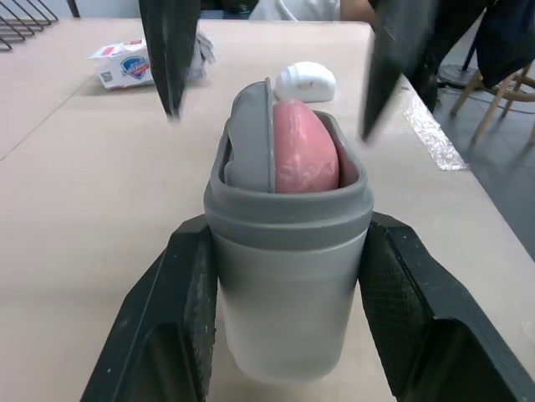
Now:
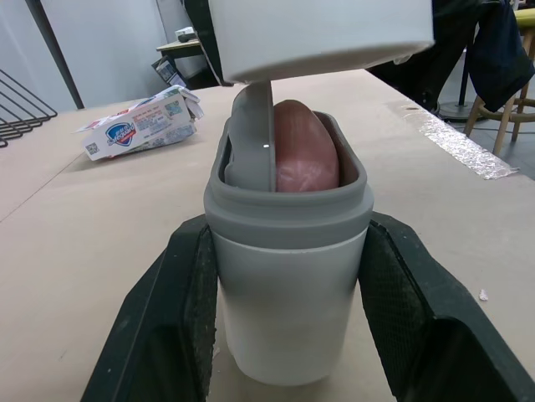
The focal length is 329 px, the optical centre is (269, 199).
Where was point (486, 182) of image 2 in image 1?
[443, 175]
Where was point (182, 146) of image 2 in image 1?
[193, 87]
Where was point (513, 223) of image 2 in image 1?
[446, 210]
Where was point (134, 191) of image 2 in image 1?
[148, 127]
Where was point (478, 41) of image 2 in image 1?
[494, 11]
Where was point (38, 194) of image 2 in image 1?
[56, 114]
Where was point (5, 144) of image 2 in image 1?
[8, 48]
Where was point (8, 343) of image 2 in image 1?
[61, 243]
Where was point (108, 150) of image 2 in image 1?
[121, 80]
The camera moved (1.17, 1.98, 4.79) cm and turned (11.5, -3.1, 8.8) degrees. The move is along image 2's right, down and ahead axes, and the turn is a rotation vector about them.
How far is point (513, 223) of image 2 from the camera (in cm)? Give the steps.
Match in image 1: (446, 210)
Lens distortion: small
Without the rotation = (446, 210) rotated by (-11.5, 3.1, -8.8) degrees = (478, 248)
Disparity in x = 478 - 513 = -35 px
Pixels from centre = 478 - 269 = 209 px
Depth = (focal length * move right - pixels from centre * move ahead) / disparity = (329 * 1.17 - 209 * 4.79) / (-35) = (384.93 - 1001.11) / (-35) = -616.18 / (-35) = 17.6 cm
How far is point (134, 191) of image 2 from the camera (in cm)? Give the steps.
Match in image 1: (148, 127)
Lens distortion: small
Without the rotation = (148, 127) rotated by (-11.5, 3.1, -8.8) degrees = (166, 212)
Disparity in x = 166 - 134 = 32 px
Pixels from centre = 166 - 269 = -103 px
Depth = (focal length * move right - pixels from centre * move ahead) / disparity = (329 * 1.17 - (-103) * 4.79) / 32 = (384.93 - (-493.37)) / 32 = 878.3 / 32 = 27.4 cm
